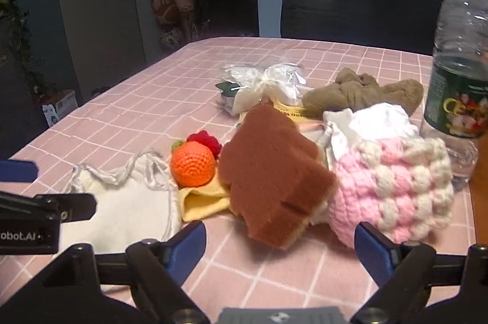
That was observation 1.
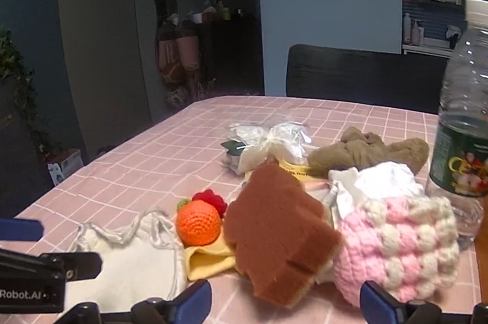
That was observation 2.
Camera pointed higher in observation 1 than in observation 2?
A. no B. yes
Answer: A. no
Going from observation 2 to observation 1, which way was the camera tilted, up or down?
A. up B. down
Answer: B. down
